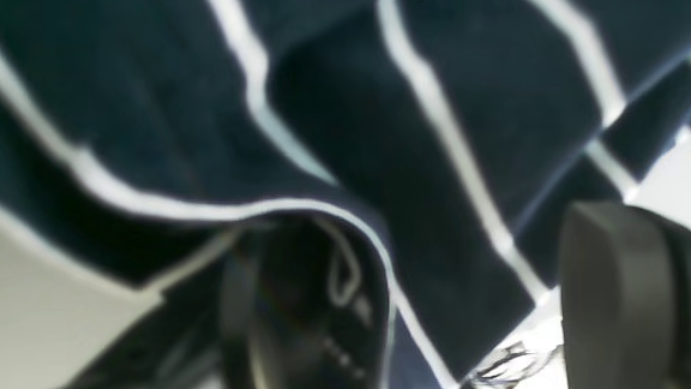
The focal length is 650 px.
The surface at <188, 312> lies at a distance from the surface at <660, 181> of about 12 cm.
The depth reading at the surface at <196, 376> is 8 cm.
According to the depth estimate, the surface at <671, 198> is 16 cm from the camera.
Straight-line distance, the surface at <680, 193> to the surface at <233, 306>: 12 cm.
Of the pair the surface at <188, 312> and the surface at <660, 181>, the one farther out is the surface at <660, 181>.
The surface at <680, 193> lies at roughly 16 cm from the camera.
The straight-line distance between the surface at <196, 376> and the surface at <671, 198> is 13 cm.
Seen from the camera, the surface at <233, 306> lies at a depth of 9 cm.
